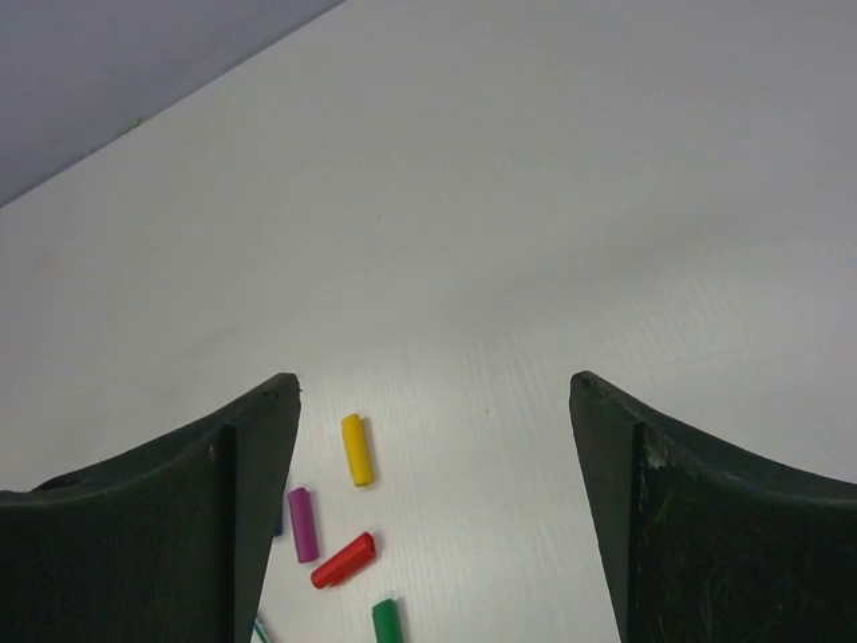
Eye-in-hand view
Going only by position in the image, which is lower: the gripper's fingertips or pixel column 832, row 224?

The gripper's fingertips.

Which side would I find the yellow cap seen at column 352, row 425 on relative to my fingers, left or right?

Left.

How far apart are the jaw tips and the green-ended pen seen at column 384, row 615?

About 0.184 metres.

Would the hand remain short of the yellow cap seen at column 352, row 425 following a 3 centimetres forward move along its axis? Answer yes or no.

Yes.

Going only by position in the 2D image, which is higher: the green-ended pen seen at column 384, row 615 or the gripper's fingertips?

The gripper's fingertips.

